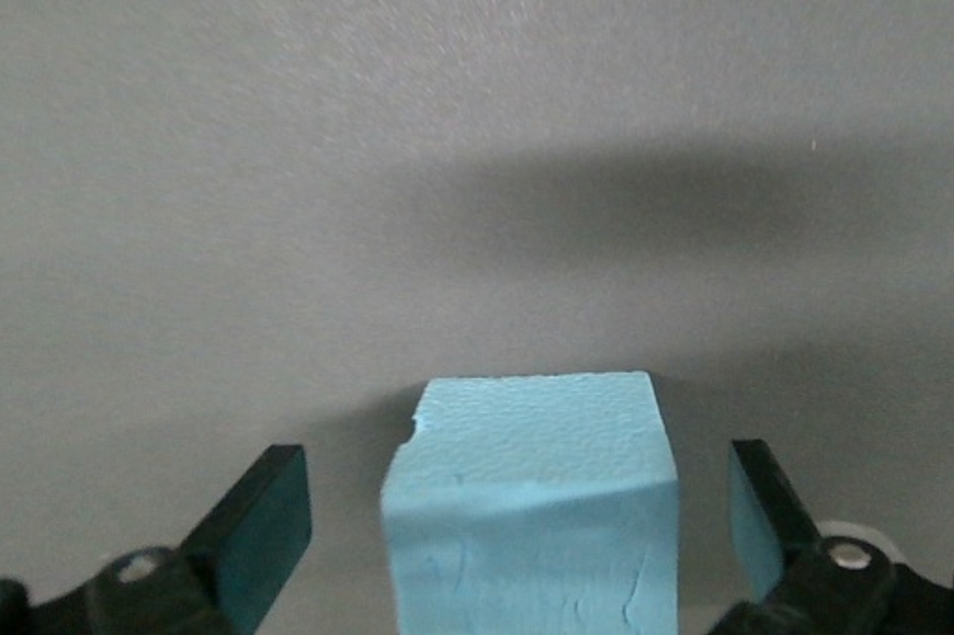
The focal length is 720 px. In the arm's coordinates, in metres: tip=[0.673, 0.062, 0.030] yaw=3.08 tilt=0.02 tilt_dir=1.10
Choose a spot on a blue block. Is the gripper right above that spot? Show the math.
Blue block: at (533, 516)
Spot straight below the gripper: (521, 489)
Gap right in the picture: about 0.004 m
Gap up in the picture: about 0.009 m, after correcting for the viewing angle (in raw pixels, the point is below the landing spot)
Picture right, in the arm's axes = (cos(yaw), sin(yaw)) = (cos(3.08), sin(3.08)) = (-0.998, 0.062)
Picture up, in the arm's axes = (-sin(yaw), cos(yaw)) = (-0.062, -0.998)
Move = gap right * picture right + gap up * picture up = 0.004 * (-0.998, 0.062) + 0.009 * (-0.062, -0.998) = (-0.005, -0.009) m
Target = tip + move = (0.673, 0.062) + (-0.005, -0.009) = (0.668, 0.053) m
Distance to move = sqrt((-0.005)^2 + (-0.009)^2) = 0.010 m
Lined up (within 0.02 m)? 0.010 < 0.02, so yes
